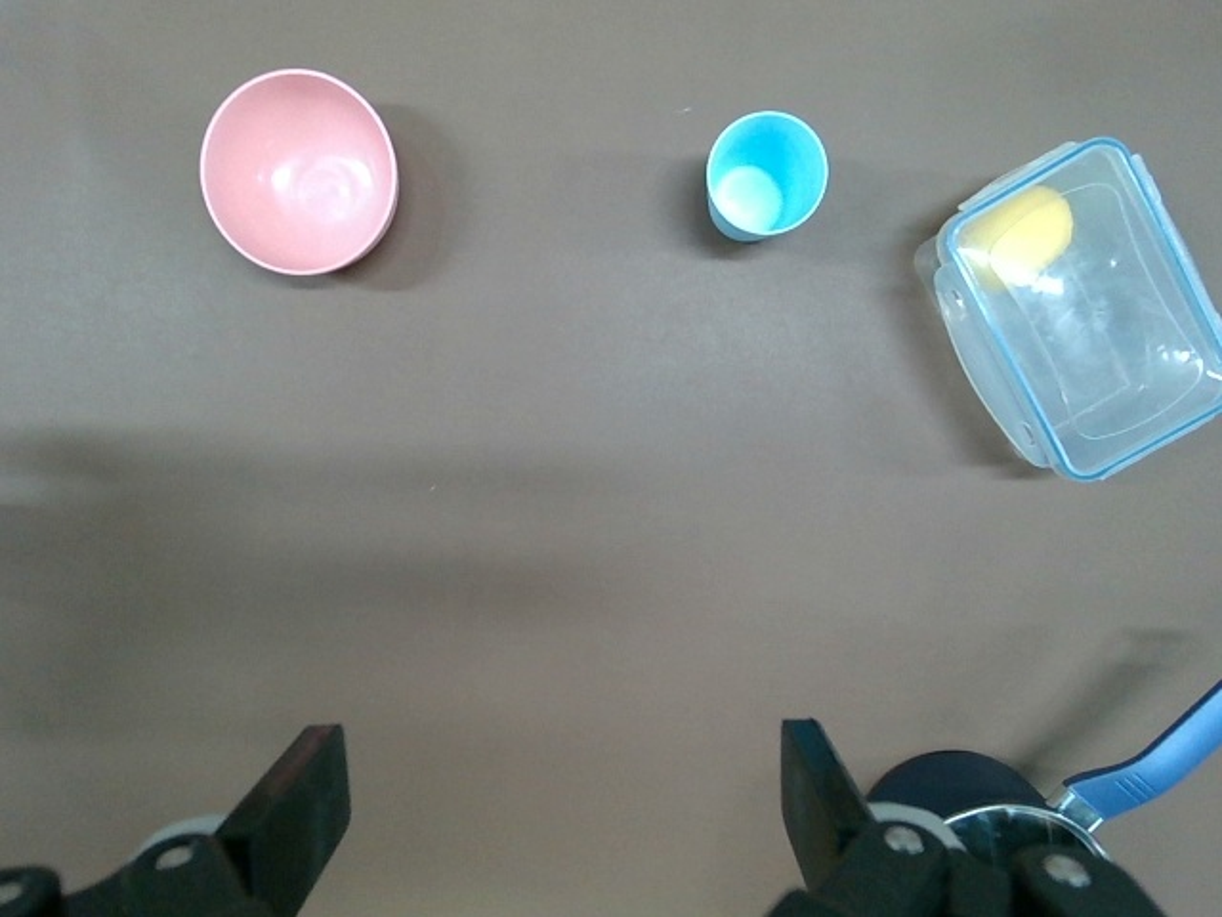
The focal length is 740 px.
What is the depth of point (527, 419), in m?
0.572
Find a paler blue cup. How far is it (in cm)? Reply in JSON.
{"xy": [766, 176], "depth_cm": 54.5}
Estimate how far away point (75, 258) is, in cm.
56.3
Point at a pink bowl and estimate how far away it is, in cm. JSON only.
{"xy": [298, 172], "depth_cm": 54.0}
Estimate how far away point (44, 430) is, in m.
0.577
